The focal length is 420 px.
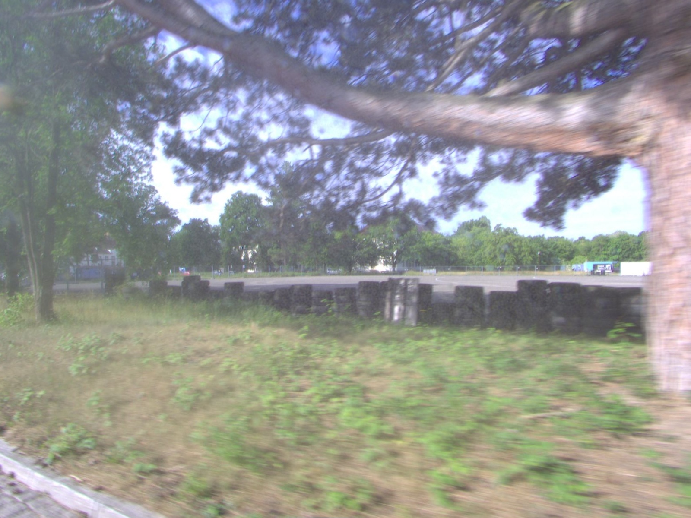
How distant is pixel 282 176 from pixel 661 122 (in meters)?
7.72

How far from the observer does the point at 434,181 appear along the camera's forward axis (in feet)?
36.2

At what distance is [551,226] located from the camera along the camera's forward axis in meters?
9.73

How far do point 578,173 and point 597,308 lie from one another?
2.70 metres

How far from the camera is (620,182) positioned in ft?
28.6

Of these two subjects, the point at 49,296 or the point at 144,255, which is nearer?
the point at 49,296

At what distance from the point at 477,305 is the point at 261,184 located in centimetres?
572

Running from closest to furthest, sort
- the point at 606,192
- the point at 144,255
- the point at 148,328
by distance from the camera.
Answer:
1. the point at 148,328
2. the point at 606,192
3. the point at 144,255

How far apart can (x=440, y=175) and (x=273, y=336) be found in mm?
6174

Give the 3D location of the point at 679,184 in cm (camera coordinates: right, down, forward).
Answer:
(258, -56, 345)

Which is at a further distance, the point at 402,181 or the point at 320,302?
the point at 320,302

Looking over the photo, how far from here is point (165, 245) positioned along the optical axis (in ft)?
47.0

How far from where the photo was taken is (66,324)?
8.50 m

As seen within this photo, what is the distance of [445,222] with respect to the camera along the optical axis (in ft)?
33.3

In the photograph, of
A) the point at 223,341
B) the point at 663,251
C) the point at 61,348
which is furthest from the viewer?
the point at 223,341

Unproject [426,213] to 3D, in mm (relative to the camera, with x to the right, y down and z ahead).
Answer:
(1887, -1043, 10176)

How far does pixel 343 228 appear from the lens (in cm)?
916

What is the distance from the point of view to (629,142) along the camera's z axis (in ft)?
12.8

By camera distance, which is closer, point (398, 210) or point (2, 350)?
point (2, 350)

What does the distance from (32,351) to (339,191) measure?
6.19 m

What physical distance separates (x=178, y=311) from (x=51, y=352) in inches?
221

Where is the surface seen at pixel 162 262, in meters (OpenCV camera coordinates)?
(-6.40, 0.12, 14.46)

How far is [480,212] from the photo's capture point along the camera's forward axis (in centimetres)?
978
